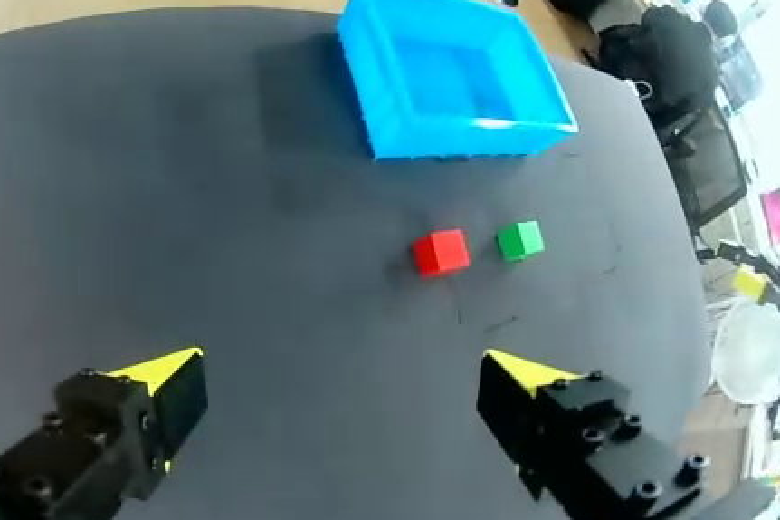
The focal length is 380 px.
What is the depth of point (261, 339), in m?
0.245
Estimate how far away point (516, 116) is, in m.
0.412
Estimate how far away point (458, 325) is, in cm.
29.9
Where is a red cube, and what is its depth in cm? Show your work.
Pixel: (440, 252)
Edge pixels: (413, 260), (465, 246)
Span in the image = √((465 - 413)² + (260 - 246)²) = 54 px
Real span ≈ 4.4 cm
Depth = focal length · real span / span in the image = 380 · 4.4 / 54 = 31.0 cm
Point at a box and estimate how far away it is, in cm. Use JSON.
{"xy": [455, 95], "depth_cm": 38.5}
